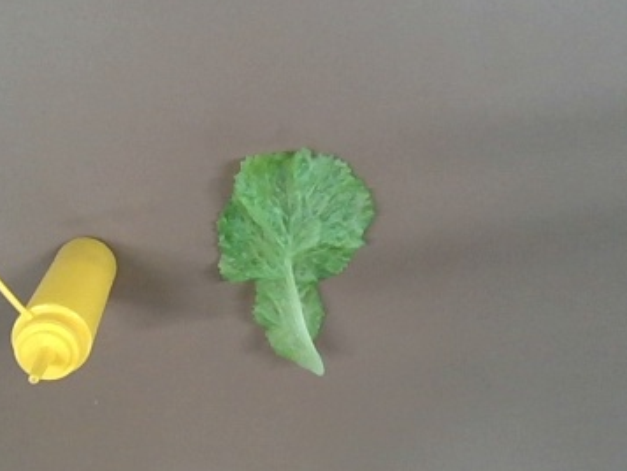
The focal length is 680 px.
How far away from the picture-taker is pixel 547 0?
514 mm

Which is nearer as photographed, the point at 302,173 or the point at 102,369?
the point at 302,173

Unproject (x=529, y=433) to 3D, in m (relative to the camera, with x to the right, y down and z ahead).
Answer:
(0.188, 0.175, 0.623)

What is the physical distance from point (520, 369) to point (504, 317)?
0.053 meters

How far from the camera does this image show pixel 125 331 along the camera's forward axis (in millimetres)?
538

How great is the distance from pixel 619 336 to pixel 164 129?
416 millimetres

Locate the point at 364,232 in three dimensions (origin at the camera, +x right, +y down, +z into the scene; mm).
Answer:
(38, -2, 544)

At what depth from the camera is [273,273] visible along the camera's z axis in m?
0.516

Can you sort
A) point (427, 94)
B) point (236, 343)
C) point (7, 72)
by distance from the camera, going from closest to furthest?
point (7, 72), point (427, 94), point (236, 343)

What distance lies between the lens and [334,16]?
493 millimetres

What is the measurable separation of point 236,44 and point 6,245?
0.232m

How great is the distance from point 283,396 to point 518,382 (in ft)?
0.663

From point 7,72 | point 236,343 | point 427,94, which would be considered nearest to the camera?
point 7,72

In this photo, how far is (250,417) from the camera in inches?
22.75

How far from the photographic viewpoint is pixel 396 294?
0.564 m

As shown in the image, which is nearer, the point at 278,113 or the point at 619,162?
the point at 278,113

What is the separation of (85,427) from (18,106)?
274 mm

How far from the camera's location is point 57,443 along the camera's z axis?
21.95 inches

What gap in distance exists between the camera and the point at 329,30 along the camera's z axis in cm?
49.5

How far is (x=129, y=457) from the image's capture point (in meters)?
0.572

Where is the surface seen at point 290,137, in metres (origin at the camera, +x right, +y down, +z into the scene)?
(-0.018, -0.073, 0.513)

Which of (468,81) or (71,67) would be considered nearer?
(71,67)

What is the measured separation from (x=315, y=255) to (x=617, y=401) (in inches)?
12.10
